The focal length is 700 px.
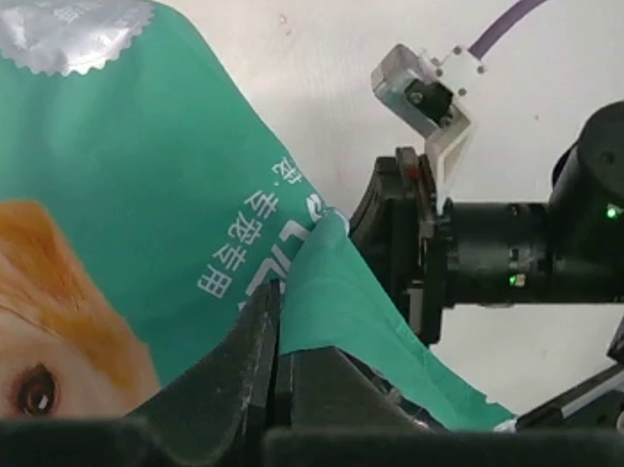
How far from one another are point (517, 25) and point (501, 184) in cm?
14.8

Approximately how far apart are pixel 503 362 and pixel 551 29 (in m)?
0.32

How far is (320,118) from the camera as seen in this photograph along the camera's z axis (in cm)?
50.8

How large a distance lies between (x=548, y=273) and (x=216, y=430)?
30.7cm

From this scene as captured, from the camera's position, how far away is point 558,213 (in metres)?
0.33

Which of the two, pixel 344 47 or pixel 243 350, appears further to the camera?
pixel 344 47

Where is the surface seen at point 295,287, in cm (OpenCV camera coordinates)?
(-0.4, 1.1, 14.9)

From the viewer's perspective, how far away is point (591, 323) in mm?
689

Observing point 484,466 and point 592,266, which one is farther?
point 592,266

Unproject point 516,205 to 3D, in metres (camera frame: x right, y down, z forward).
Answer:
(0.107, -0.015, 0.365)

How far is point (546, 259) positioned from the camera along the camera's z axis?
1.157 feet

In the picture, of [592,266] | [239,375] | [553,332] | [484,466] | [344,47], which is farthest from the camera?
[553,332]

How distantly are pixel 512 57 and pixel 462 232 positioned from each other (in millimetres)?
329

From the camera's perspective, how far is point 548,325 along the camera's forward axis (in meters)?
0.65

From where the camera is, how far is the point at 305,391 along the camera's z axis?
0.298ft

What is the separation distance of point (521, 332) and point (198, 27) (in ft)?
1.27

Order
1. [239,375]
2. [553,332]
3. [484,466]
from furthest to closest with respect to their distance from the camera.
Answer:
[553,332]
[239,375]
[484,466]

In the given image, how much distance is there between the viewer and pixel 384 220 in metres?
0.36

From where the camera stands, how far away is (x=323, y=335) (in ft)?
0.39

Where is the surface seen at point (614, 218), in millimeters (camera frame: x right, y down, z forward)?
(133, -7, 305)

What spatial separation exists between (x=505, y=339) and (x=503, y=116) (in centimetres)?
19.8

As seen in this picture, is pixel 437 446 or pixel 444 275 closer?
pixel 437 446

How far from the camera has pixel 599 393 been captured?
0.69 m
